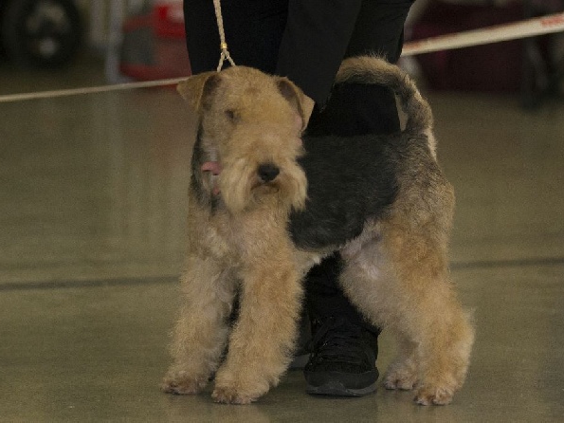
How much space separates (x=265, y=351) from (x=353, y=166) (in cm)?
53

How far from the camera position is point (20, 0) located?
1685 cm

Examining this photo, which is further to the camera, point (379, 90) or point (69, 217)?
point (69, 217)

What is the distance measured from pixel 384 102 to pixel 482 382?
0.75 meters

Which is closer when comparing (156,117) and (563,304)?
(563,304)

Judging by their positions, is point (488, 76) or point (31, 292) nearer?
point (31, 292)

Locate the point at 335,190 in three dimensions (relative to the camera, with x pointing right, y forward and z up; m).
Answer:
(0.12, 5.02, 0.05)

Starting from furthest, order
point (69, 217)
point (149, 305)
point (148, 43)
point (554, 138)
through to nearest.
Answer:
point (148, 43) > point (554, 138) > point (69, 217) > point (149, 305)

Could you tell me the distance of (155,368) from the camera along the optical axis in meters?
5.53

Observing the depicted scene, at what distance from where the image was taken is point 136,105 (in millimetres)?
14874

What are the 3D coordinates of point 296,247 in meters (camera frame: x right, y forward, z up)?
(0.03, 4.94, -0.08)

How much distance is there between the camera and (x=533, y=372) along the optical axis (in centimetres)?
551

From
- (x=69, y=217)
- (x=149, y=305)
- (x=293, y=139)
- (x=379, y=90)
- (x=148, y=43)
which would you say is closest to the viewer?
(x=293, y=139)

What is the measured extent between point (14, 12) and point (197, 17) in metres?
11.7

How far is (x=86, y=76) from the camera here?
1699 centimetres

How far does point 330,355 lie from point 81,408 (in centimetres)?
69

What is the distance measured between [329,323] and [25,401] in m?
0.88

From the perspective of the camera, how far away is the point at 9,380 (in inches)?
210

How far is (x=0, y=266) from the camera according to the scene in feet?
24.7

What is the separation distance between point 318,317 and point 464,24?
10.1 m

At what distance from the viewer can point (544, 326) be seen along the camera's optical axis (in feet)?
20.6

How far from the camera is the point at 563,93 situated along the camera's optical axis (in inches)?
621

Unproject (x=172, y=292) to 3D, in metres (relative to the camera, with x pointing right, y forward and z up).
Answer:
(-0.35, 6.95, -0.26)
